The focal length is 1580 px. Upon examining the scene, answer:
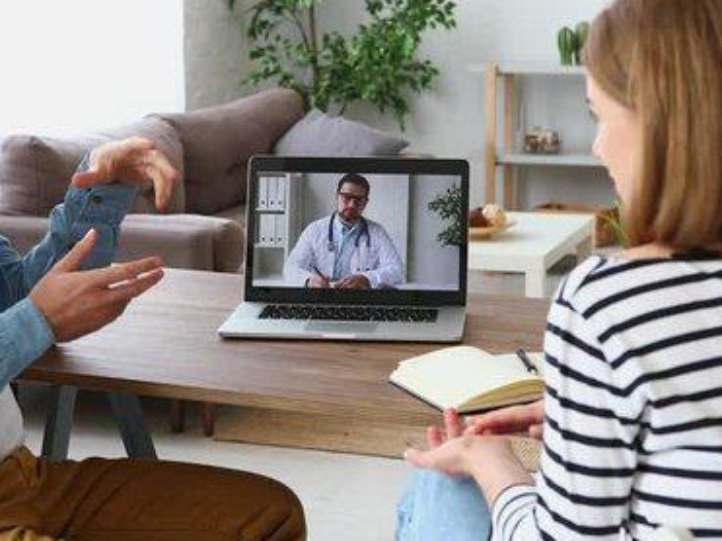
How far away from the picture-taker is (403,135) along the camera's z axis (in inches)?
266

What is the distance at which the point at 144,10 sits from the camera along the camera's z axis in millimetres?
5583

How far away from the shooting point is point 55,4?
5112 millimetres

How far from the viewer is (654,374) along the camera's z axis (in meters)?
1.37

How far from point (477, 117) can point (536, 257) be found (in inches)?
87.7

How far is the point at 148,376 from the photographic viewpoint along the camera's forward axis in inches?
79.4

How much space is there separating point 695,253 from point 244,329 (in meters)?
0.92

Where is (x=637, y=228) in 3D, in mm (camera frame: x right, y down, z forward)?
(252, -38, 1441)

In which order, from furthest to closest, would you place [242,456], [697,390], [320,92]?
1. [320,92]
2. [242,456]
3. [697,390]

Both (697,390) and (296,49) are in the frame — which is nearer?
(697,390)

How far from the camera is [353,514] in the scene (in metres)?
3.55

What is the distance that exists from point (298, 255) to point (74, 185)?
349 millimetres

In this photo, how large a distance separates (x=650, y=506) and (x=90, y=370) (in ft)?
2.89

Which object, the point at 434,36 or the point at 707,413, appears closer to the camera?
the point at 707,413

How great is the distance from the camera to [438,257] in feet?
7.78

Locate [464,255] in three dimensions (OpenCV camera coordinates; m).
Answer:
(0.15, -0.02, 2.36)

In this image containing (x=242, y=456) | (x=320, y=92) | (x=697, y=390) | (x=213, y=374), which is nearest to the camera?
(x=697, y=390)

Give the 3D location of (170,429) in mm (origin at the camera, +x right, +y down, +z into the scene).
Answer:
(-496, 412, 4104)

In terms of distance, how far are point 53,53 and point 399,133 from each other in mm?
2039

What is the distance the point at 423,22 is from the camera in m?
6.21

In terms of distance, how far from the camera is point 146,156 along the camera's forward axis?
2.28 metres

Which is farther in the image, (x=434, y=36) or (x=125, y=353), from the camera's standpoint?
(x=434, y=36)

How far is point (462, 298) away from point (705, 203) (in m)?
1.00
